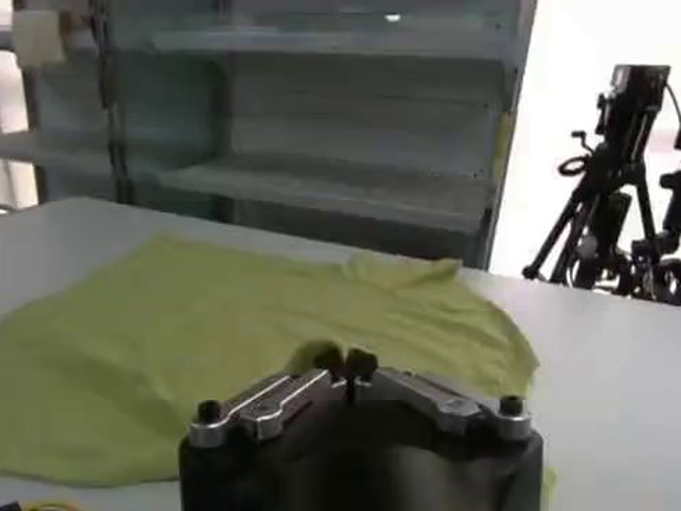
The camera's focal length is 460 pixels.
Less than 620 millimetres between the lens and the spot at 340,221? No
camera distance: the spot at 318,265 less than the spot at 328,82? Yes
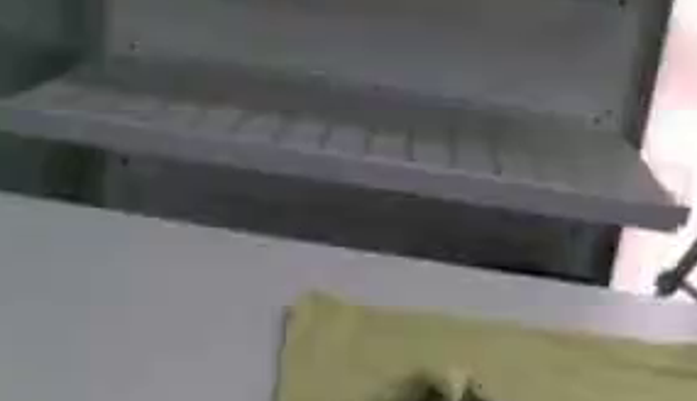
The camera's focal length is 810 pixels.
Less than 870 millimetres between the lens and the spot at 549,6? No
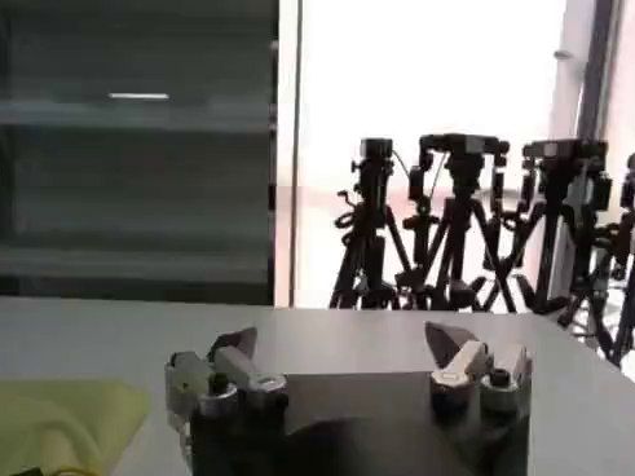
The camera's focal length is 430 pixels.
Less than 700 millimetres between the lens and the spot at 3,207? No
